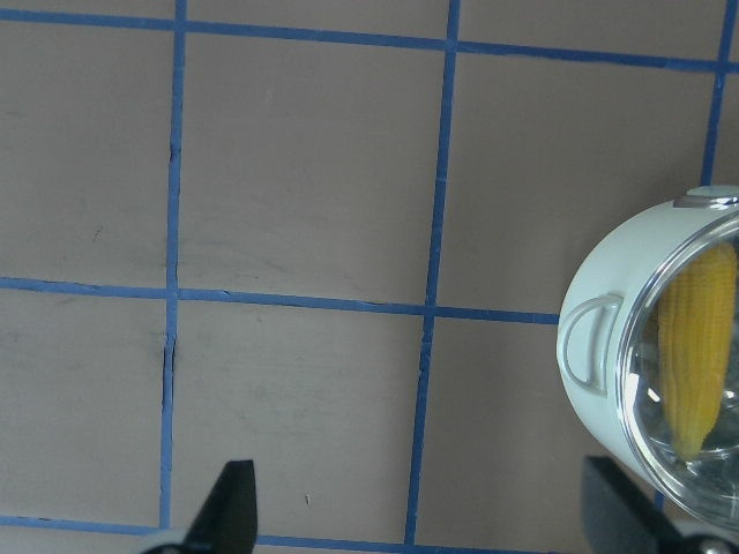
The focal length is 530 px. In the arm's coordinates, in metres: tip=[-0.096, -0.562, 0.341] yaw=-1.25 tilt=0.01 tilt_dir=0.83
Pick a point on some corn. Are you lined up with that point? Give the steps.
Corn: pixel (696, 302)
Where the gripper would land: (387, 304)
Gap right in the image: about 0.233 m
Gap up in the image: about 0.013 m
Image right, in the arm's axes = (cos(yaw), sin(yaw)) = (cos(-1.25), sin(-1.25)) = (0.315, -0.949)
Image up, in the arm's axes = (-sin(yaw), cos(yaw)) = (0.949, 0.315)
Move = gap right * image right + gap up * image up = 0.233 * (0.315, -0.949) + 0.013 * (0.949, 0.315) = (0.086, -0.217) m
Goal = tip + move = (-0.096, -0.562) + (0.086, -0.217) = (-0.010, -0.779) m
Distance to move = sqrt(0.086^2 + (-0.217)^2) = 0.233 m
Lined up (within 0.02 m)? 0.233 >= 0.02, so no
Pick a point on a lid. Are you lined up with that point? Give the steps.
Lid: pixel (678, 349)
Where the gripper would land: (387, 304)
Gap right in the image: about 0.228 m
Gap up in the image: about -0.025 m
Image right, in the arm's axes = (cos(yaw), sin(yaw)) = (cos(-1.25), sin(-1.25)) = (0.315, -0.949)
Image up, in the arm's axes = (-sin(yaw), cos(yaw)) = (0.949, 0.315)
Move = gap right * image right + gap up * image up = 0.228 * (0.315, -0.949) + (-0.025) * (0.949, 0.315) = (0.048, -0.224) m
Goal = tip + move = (-0.096, -0.562) + (0.048, -0.224) = (-0.048, -0.786) m
Distance to move = sqrt(0.048^2 + (-0.224)^2) = 0.229 m
Lined up (within 0.02 m)? 0.229 >= 0.02, so no
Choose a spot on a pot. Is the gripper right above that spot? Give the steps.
Pot: pixel (612, 358)
Where the gripper would land: (387, 304)
Gap right in the image: about 0.153 m
Gap up in the image: about -0.019 m
Image right, in the arm's axes = (cos(yaw), sin(yaw)) = (cos(-1.25), sin(-1.25)) = (0.315, -0.949)
Image up, in the arm's axes = (-sin(yaw), cos(yaw)) = (0.949, 0.315)
Move = gap right * image right + gap up * image up = 0.153 * (0.315, -0.949) + (-0.019) * (0.949, 0.315) = (0.030, -0.151) m
Goal = tip + move = (-0.096, -0.562) + (0.030, -0.151) = (-0.066, -0.713) m
Distance to move = sqrt(0.030^2 + (-0.151)^2) = 0.154 m
Lined up (within 0.02 m)? 0.154 >= 0.02, so no
